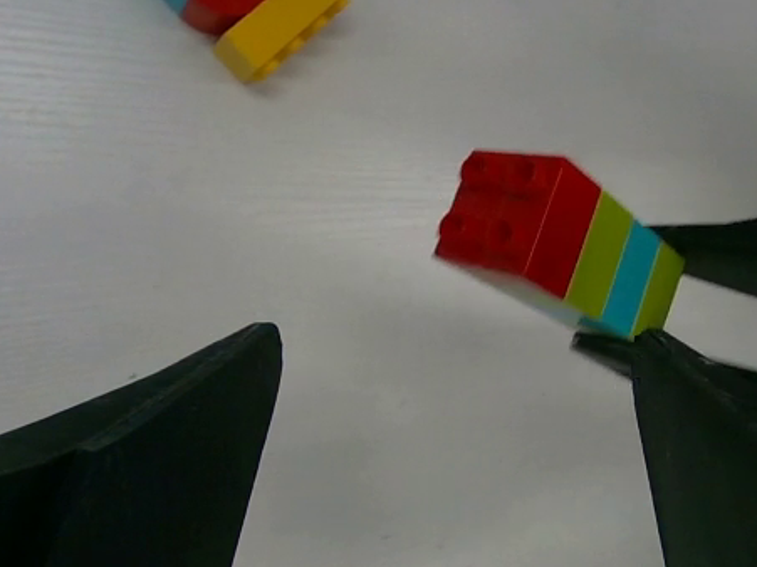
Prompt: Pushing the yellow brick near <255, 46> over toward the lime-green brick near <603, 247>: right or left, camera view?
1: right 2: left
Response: 1

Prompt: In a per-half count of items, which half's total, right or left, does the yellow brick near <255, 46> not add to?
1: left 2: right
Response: 2

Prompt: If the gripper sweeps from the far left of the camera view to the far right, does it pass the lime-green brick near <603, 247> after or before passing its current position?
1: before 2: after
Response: 2

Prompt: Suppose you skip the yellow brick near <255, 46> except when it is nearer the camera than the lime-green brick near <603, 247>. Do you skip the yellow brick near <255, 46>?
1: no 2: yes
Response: 2

